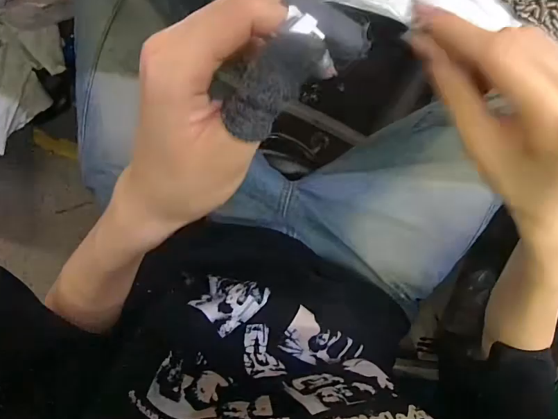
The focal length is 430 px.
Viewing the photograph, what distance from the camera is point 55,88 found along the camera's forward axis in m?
0.702

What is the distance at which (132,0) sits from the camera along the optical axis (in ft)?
1.329

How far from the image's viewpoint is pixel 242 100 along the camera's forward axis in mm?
167

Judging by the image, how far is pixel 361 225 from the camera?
0.474 meters

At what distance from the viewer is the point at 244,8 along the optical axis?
0.156 meters

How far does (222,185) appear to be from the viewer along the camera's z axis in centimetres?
19.9
